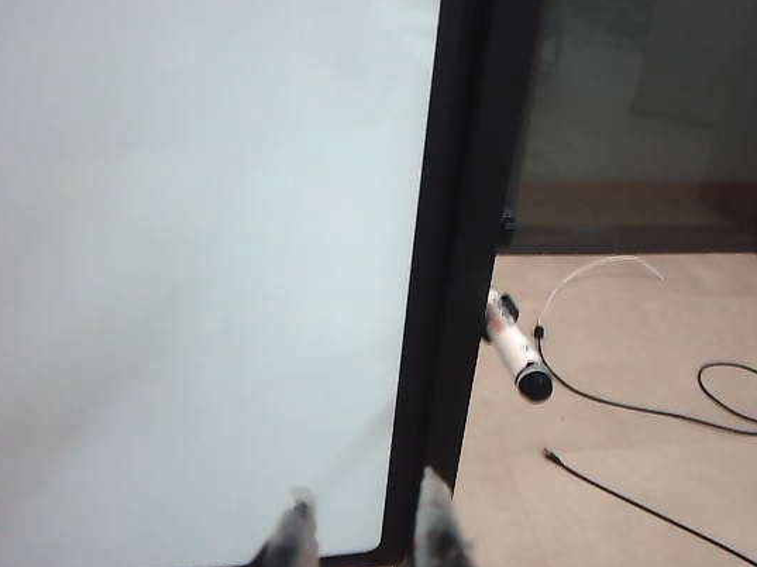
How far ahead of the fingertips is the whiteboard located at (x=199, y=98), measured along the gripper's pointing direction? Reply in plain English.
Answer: 179mm forward.
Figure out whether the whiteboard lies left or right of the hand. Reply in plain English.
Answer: For the whiteboard, it's left.
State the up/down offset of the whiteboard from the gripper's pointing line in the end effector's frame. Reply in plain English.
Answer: Around 8mm up, I think.
